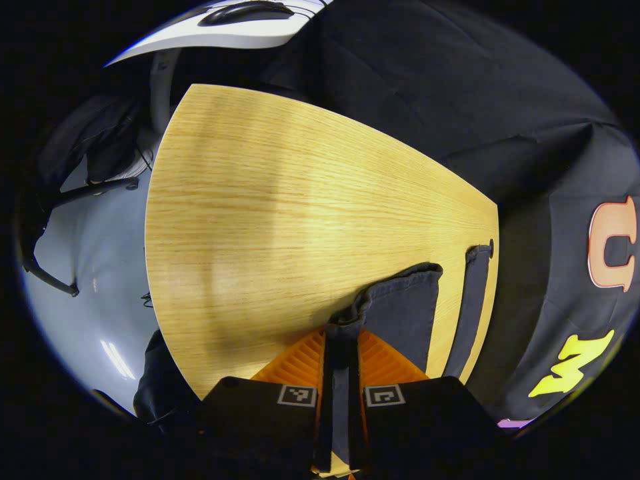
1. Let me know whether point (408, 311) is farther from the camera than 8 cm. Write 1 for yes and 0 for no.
1
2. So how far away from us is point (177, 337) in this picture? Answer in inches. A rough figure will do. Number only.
3
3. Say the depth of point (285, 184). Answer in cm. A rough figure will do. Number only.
12
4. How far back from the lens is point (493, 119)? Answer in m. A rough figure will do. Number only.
0.36
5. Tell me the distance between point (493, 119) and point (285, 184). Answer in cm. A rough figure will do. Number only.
66
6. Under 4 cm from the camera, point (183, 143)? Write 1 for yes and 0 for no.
0
